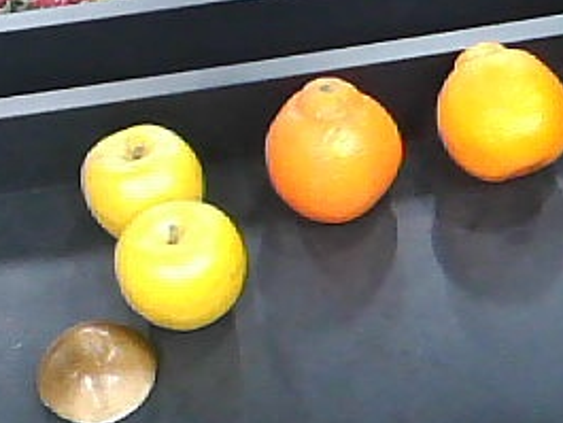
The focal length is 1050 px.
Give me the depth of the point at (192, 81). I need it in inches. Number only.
29.7
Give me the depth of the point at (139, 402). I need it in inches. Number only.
25.0
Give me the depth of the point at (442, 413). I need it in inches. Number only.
24.1
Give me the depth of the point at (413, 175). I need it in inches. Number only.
29.9
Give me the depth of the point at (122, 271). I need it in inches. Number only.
25.8
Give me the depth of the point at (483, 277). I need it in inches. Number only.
26.9
